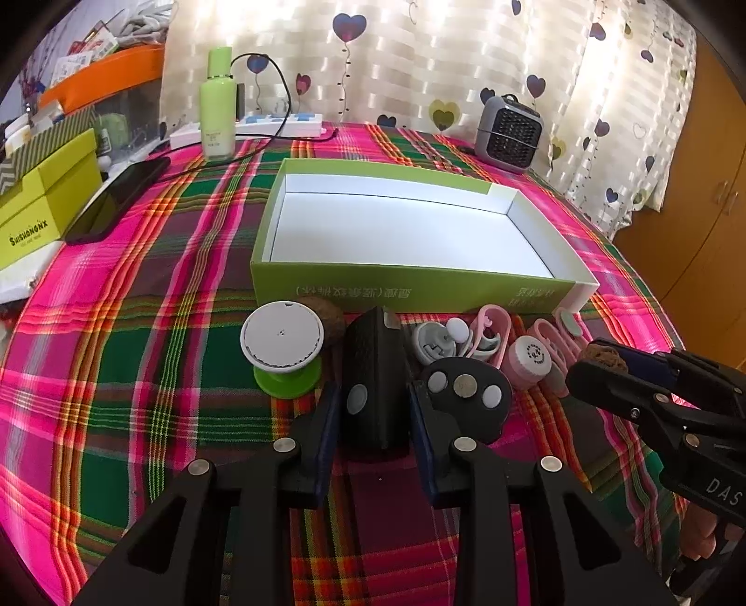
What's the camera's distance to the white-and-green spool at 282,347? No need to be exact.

It's about 11 centimetres away.

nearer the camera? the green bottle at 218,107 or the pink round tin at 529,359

the pink round tin

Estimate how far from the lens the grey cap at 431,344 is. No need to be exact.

14 centimetres.

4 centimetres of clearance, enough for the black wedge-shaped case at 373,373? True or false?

True

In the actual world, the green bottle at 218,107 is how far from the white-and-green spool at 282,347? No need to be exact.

~32 centimetres

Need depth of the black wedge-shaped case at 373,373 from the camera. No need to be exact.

11 centimetres.

